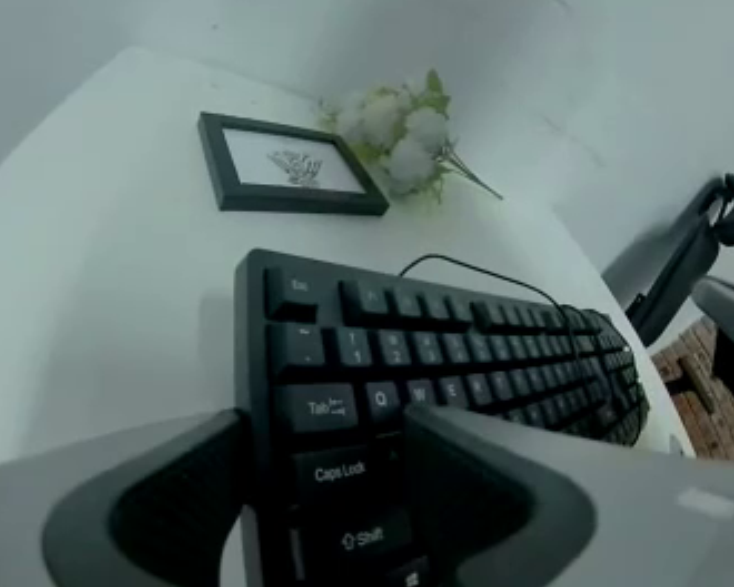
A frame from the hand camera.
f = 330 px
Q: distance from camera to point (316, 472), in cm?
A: 10.7
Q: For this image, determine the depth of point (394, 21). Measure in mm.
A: 337
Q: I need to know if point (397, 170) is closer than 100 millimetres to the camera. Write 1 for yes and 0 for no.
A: 0
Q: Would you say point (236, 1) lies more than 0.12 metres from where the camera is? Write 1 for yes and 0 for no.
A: 1
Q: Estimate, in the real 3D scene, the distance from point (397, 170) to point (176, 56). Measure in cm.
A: 30.8
